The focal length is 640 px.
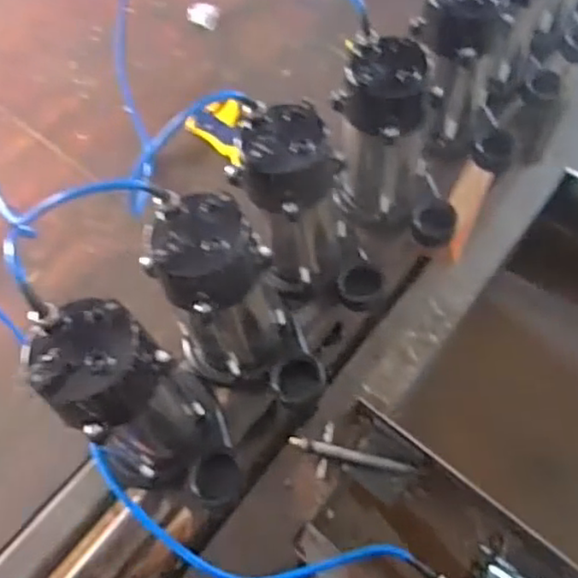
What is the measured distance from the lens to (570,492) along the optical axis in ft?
3.17

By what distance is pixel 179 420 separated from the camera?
2.088 ft

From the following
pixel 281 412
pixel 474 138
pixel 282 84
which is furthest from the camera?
pixel 281 412

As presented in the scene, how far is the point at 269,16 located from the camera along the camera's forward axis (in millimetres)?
932

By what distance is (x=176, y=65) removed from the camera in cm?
91.2

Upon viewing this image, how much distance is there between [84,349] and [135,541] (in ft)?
0.79

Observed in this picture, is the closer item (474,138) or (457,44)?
(457,44)

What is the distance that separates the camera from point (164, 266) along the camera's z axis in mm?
525

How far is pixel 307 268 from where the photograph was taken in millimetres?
713

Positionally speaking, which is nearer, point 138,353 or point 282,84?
point 138,353

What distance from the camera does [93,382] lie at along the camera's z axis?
48.7 centimetres

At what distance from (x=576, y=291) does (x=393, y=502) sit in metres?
0.48

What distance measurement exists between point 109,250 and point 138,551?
1.146 feet

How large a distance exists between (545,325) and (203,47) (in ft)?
2.20

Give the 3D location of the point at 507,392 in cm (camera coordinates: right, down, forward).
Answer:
(35.3, 16.4, 103.1)

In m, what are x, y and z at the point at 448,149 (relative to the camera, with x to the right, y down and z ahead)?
(0.215, -0.188, 0.832)

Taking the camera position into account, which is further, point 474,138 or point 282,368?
point 474,138

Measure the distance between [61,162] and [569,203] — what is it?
0.70 metres

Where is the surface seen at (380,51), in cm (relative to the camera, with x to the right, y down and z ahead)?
(9.2, -23.9, 61.8)

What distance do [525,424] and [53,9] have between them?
98.7 cm

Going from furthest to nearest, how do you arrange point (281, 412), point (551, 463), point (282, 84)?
1. point (281, 412)
2. point (551, 463)
3. point (282, 84)

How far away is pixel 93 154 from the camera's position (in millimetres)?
851

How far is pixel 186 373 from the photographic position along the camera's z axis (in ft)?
2.29
